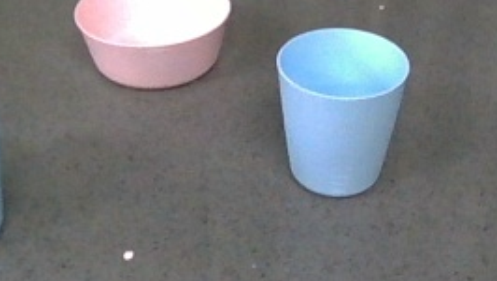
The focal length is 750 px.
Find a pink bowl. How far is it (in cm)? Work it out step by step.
Location: (150, 27)
Edge pixels: (81, 30), (223, 30)
Span in the image = 223 - 81 = 142 px
Physical span ≈ 11.3 cm
Depth = focal length · physical span / span in the image = 750 · 11.3 / 142 = 59.7 cm
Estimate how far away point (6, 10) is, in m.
0.680
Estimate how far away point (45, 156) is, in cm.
49.5
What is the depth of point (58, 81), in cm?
57.5
